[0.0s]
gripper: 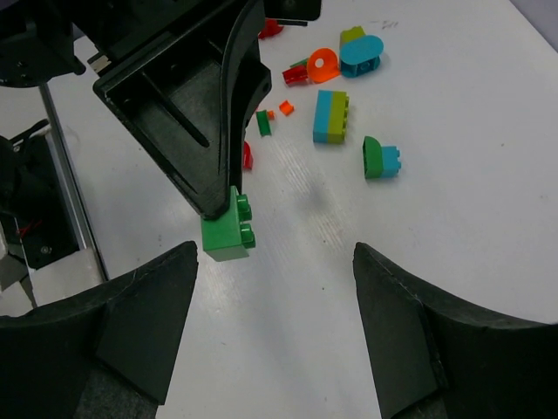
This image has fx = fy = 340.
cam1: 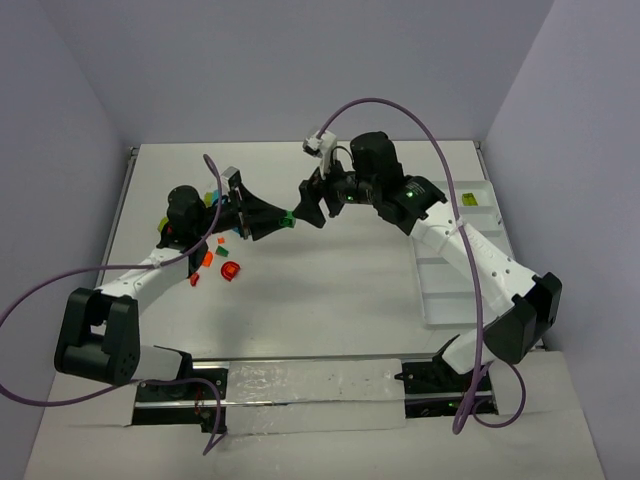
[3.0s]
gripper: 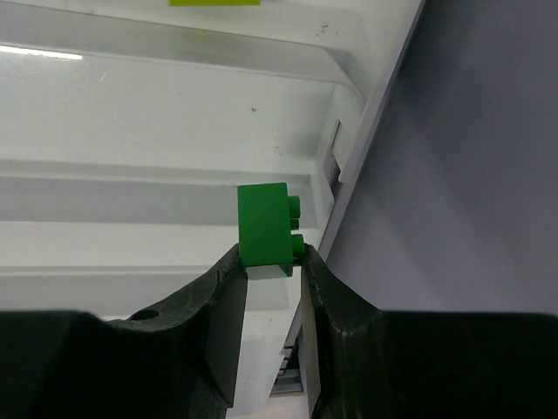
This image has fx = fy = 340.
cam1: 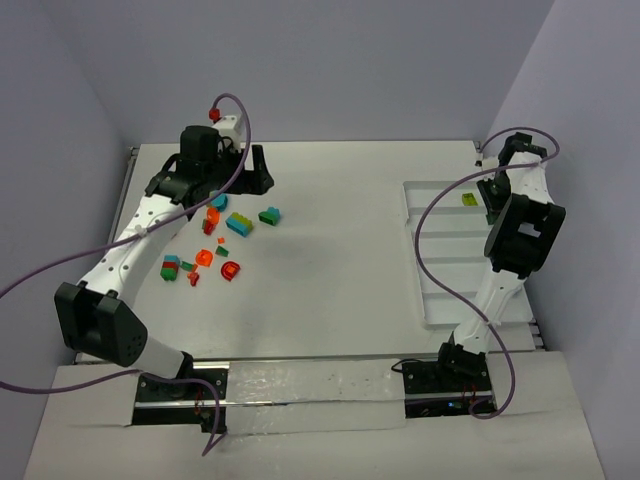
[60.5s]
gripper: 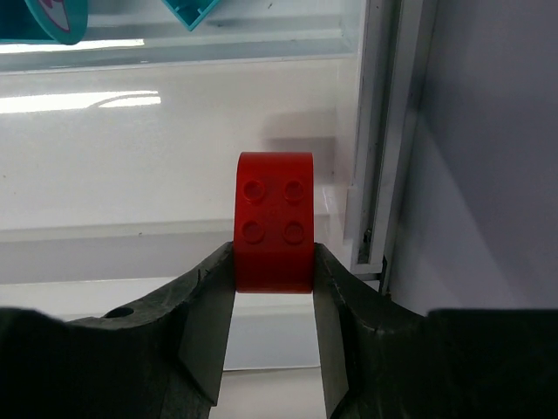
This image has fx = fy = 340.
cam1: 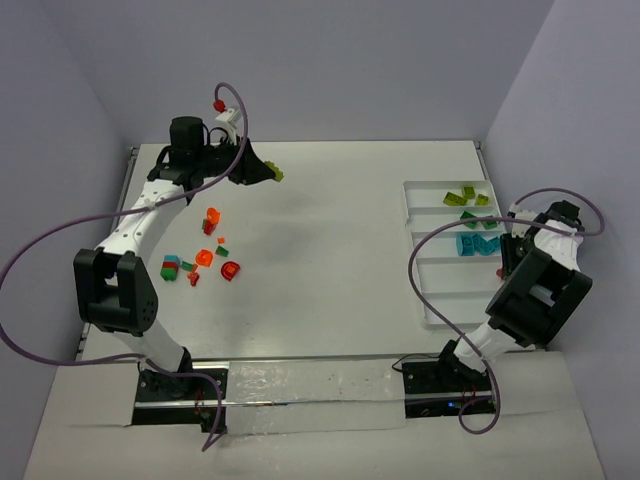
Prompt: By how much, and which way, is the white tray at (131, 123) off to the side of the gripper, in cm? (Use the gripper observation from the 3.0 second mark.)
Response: 6.7 left

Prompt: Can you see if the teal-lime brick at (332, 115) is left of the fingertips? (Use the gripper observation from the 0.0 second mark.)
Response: No

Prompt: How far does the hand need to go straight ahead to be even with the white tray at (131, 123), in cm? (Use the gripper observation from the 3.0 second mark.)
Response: 4.9

